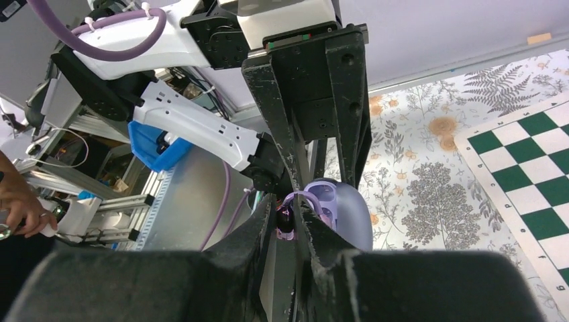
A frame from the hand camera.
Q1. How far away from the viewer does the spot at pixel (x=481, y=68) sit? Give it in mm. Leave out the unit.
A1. 551

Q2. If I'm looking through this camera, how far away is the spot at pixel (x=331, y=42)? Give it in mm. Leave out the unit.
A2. 171

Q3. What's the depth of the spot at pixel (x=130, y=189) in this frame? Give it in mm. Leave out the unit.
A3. 2211

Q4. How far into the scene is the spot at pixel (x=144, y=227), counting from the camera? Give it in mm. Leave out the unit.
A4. 804

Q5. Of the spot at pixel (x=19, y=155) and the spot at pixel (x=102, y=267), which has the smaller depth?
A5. spot at pixel (x=102, y=267)

